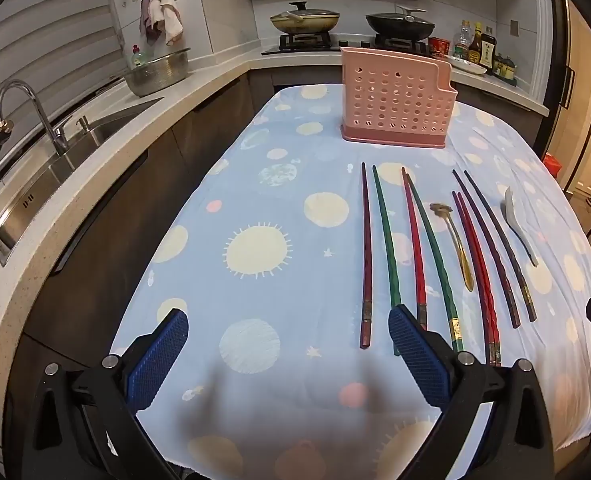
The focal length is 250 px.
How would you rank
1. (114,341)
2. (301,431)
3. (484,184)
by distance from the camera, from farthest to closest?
(484,184), (114,341), (301,431)

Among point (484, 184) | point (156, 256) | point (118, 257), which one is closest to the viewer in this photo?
point (156, 256)

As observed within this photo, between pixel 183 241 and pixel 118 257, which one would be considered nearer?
pixel 183 241

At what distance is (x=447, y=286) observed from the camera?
19.2 centimetres

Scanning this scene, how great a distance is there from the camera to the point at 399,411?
0.134 meters

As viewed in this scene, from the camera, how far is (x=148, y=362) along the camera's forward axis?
68mm

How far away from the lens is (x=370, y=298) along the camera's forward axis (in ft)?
0.640

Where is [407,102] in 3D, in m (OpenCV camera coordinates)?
(0.168, -0.202, 0.295)

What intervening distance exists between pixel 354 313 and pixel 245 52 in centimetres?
127.8

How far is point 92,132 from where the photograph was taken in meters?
0.561

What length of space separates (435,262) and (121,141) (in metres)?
0.525

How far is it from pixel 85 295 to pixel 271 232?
0.341 meters

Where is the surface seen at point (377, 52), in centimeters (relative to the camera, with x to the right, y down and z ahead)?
(13.0, -28.7, 28.2)

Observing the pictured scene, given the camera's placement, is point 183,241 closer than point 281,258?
No

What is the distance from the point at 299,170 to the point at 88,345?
461 mm

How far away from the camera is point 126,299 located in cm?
39.2

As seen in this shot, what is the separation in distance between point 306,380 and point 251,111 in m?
0.980

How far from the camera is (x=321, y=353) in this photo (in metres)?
0.171

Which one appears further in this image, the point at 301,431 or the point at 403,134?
the point at 403,134

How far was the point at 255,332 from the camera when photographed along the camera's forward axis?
7.29 inches

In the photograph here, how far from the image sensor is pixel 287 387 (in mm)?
156

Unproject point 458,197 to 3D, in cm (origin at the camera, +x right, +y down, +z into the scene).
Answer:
(21.4, -5.4, 26.7)

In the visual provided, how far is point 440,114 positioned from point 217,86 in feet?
1.940
